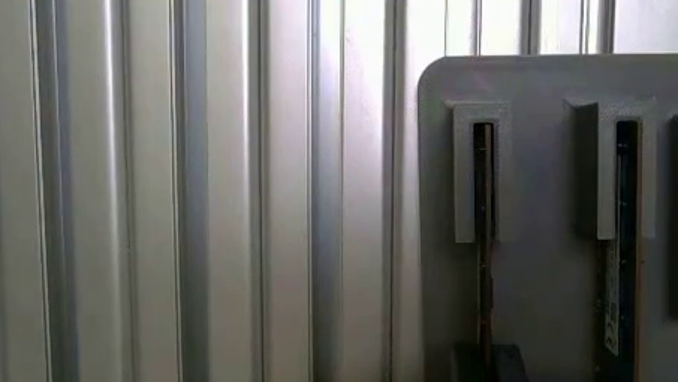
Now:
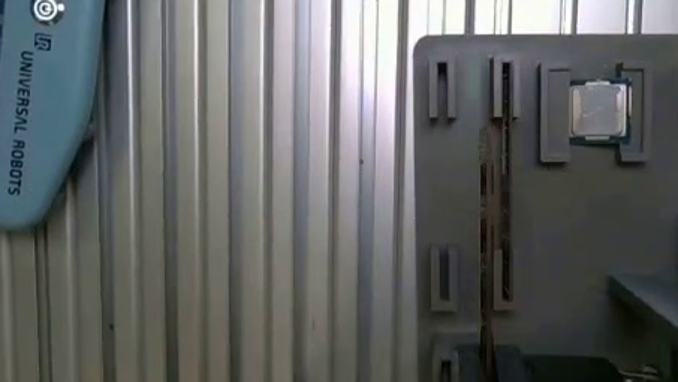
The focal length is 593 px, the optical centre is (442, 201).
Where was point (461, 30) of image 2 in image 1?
[514, 47]
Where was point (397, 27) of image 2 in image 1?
[383, 42]
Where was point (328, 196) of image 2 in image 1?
[251, 379]
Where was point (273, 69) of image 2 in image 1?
[132, 129]
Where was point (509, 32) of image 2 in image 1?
[610, 49]
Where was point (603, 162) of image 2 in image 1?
out of view
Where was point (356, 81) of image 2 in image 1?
[303, 152]
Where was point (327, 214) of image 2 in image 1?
out of view
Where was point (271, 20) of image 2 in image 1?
[126, 29]
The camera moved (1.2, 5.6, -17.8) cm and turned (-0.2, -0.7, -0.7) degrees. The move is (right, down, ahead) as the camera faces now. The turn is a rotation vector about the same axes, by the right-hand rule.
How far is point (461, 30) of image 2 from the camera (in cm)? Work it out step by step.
Same point in image 1: (514, 47)
Lens distortion: small
Corrected for the turn = (514, 47) rotated by (0.2, 0.7, 0.7) degrees = (523, 45)
Shift in x = 523 - 461 = 62 px
Pixels from centre = 523 - 442 = 81 px
Depth = (focal length * move right - pixels from centre * move ahead) / shift = (593 * 1.2 - 81 * (-17.8)) / 62 = (711.6 - (-1441.8)) / 62 = 2153.4 / 62 = 34.7 cm
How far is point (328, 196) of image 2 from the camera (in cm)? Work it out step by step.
Same point in image 1: (251, 379)
Lens distortion: small
Corrected for the turn = (251, 379) rotated by (0.2, 0.7, 0.7) degrees = (257, 374)
Shift in y = 374 - 196 = 178 px
Pixels from centre = 374 - 201 = 173 px
Depth = (focal length * move down - pixels from centre * move ahead) / shift = (593 * 5.6 - 173 * (-17.8)) / 178 = (3320.8 - (-3079.4)) / 178 = 6400.2 / 178 = 36.0 cm
